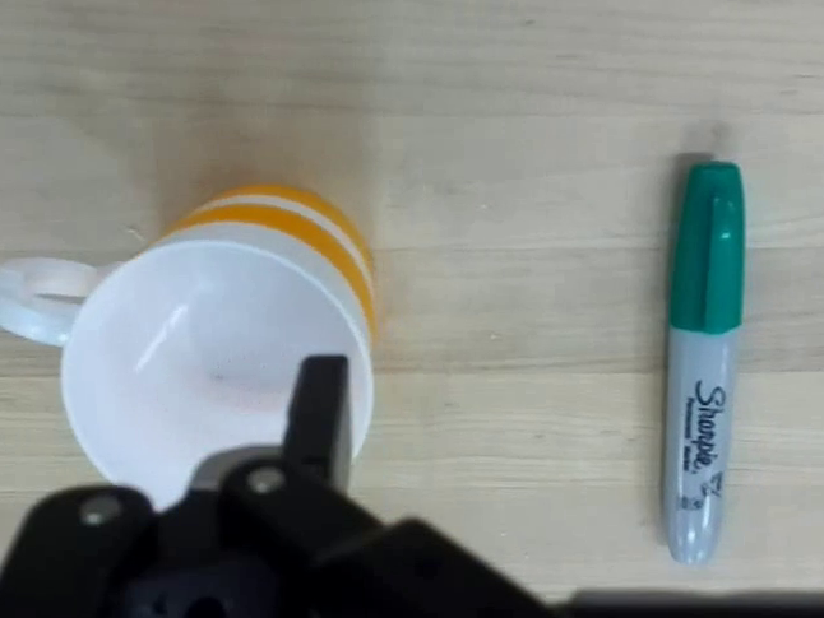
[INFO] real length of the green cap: 5.2 centimeters
